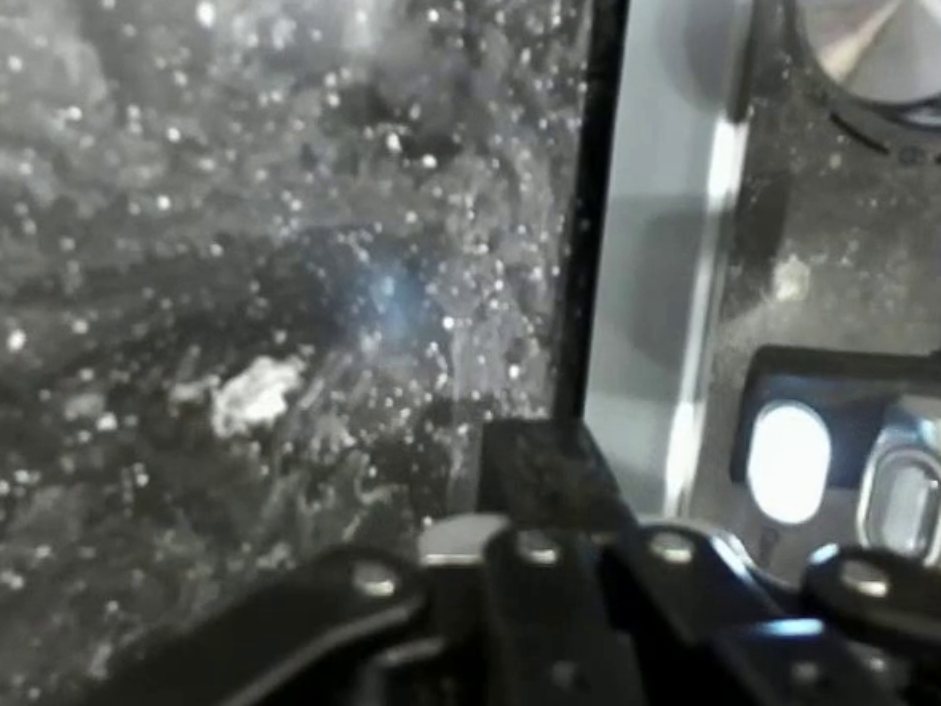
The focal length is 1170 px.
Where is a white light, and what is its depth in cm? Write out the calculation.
Location: (790, 432)
Edges: (778, 521), (797, 403)
Size in the image = sqrt((797 - 778)^2 + (521 - 403)^2) = 120 px
Real size: about 1.7 cm
Depth = focal length * real size / size in the image = 1170 * 1.7 / 120 = 16.6 cm
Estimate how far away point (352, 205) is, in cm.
16.1
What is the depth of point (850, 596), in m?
0.117
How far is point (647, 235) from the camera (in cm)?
17.2
